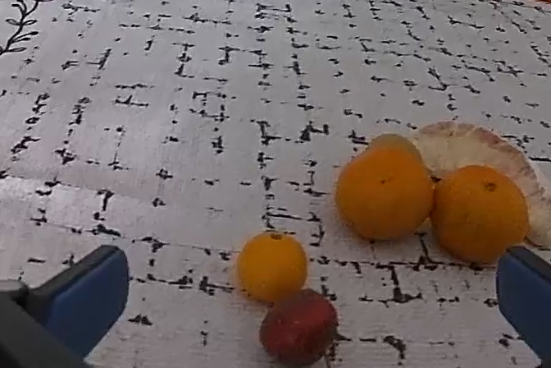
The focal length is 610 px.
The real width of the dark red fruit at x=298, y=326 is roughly 2.6 centimetres.
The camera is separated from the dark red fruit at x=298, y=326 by 17.9 centimetres.
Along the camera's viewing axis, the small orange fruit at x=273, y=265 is 20.2 centimetres out.
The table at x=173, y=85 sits 31.2 centimetres from the camera.
